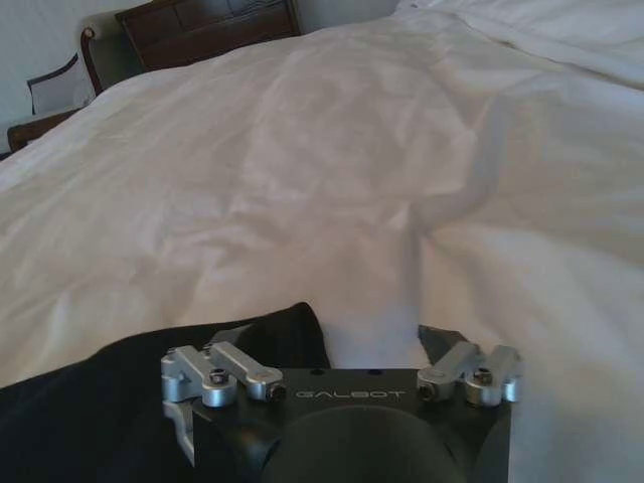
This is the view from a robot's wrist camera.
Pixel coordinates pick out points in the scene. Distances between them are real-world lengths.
Please estimate how far the spot at pixel [97, 104] lies from the spot at pixel [412, 207].
115.7 centimeters

Compute the norm of the vector from the spot at pixel [384, 211] to the spot at pixel [139, 325].
20.5 centimeters

Of the spot at pixel [46, 284] and the spot at pixel [97, 104], which one is farther from the camera?
the spot at pixel [97, 104]

